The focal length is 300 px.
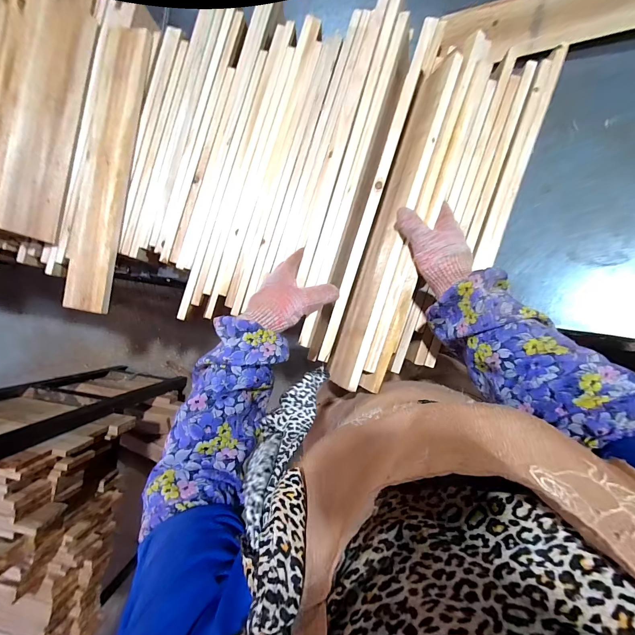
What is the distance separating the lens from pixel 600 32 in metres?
0.54

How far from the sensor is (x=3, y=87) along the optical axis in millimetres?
488

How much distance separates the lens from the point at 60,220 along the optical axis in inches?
20.41

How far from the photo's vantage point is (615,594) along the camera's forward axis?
131 mm

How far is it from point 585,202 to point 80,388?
152.1 centimetres

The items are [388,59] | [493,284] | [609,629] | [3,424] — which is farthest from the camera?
[3,424]

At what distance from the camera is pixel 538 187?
0.58m

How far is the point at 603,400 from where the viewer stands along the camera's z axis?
280mm

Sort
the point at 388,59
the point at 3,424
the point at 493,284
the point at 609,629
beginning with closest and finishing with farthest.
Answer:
the point at 609,629 < the point at 493,284 < the point at 388,59 < the point at 3,424

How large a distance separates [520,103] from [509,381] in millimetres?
451

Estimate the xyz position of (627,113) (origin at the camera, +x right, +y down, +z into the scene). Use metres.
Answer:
(0.555, -0.365, 0.577)

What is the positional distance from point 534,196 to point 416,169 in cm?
29.3

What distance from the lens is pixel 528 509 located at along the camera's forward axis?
0.17 meters

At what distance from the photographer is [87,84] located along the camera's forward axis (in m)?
0.52

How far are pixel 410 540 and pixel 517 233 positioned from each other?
585mm

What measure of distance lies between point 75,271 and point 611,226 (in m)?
0.96

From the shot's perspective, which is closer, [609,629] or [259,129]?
[609,629]

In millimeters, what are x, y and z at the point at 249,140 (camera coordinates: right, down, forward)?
(-118, -301, 520)

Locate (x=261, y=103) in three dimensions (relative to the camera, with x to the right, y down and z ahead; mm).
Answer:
(-97, -363, 520)

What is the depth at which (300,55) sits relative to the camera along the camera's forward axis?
0.52 metres

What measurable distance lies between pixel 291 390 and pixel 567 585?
23.7 centimetres

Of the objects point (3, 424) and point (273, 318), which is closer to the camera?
point (273, 318)

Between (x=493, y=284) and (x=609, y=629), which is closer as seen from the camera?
(x=609, y=629)
